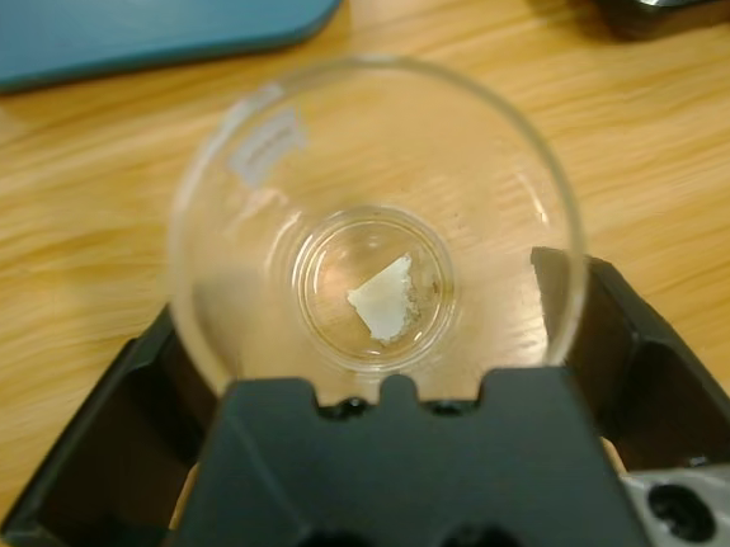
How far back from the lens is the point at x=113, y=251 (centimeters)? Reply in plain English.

The photo places the point at x=113, y=251 at a depth of 14.5 centimeters.

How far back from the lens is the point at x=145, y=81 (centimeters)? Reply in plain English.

The photo places the point at x=145, y=81 at a depth of 15.4 centimeters.

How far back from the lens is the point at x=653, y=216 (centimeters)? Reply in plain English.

The photo places the point at x=653, y=216 at a depth of 15.1 centimeters.

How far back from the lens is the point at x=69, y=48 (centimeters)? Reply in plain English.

The photo places the point at x=69, y=48 at a depth of 15.3 centimeters.

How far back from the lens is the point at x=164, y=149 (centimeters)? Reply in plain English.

The photo places the point at x=164, y=149 at a depth of 15.0 centimeters.

